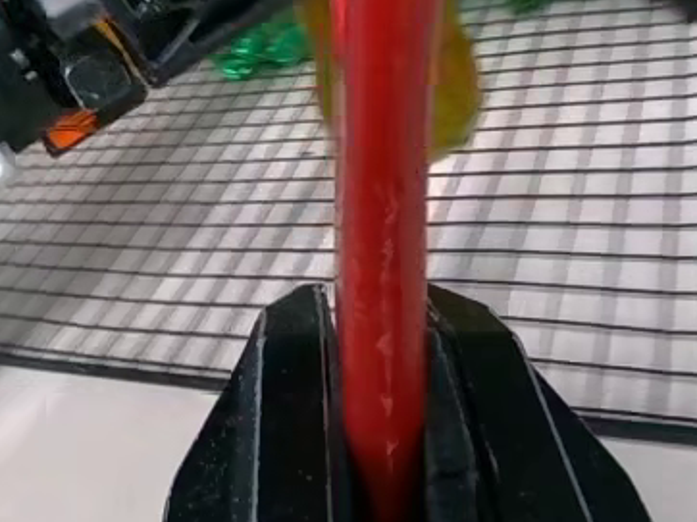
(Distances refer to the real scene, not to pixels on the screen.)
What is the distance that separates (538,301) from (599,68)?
0.361ft

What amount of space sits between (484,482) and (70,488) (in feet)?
0.524

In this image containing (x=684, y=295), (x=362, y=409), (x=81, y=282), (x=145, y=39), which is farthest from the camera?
(x=81, y=282)

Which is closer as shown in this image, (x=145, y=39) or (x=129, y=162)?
(x=145, y=39)

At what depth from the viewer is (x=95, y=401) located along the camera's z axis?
0.702ft

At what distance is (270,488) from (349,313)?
1.5 cm

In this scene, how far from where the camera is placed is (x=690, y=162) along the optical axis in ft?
0.727

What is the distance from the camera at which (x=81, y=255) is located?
0.268m

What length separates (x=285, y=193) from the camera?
0.858 ft

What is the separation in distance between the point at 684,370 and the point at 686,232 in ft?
0.148

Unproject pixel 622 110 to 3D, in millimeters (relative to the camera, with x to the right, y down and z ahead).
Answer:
(86, -48, 247)

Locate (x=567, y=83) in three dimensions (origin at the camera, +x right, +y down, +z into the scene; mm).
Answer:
(74, -61, 265)

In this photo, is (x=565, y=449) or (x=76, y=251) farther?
(x=76, y=251)

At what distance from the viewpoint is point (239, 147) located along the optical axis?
292 mm

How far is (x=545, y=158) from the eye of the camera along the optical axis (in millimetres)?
238

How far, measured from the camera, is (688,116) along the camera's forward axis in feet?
0.775

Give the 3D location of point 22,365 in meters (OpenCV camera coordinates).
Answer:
(-0.103, 0.033, 0.233)

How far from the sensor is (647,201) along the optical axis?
0.214m

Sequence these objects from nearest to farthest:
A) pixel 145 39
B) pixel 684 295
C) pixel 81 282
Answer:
pixel 145 39 < pixel 684 295 < pixel 81 282

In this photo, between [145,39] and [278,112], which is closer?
[145,39]

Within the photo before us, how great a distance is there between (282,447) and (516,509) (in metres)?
0.019

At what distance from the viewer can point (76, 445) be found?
204 mm

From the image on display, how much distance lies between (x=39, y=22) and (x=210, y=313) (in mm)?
109
